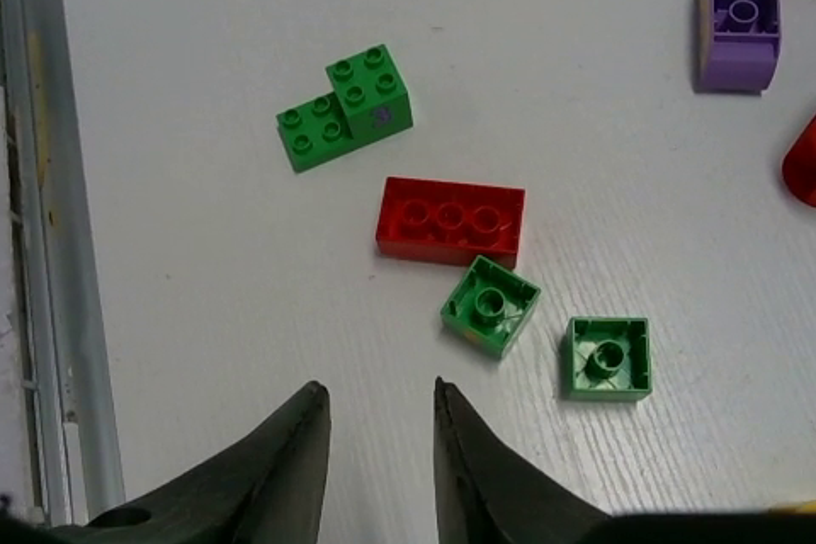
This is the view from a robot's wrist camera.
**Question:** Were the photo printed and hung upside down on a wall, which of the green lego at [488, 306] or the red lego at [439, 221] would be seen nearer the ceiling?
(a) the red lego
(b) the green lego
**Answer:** (b) the green lego

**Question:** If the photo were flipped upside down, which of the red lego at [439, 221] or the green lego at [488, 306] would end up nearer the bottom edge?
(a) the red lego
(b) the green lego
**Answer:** (a) the red lego

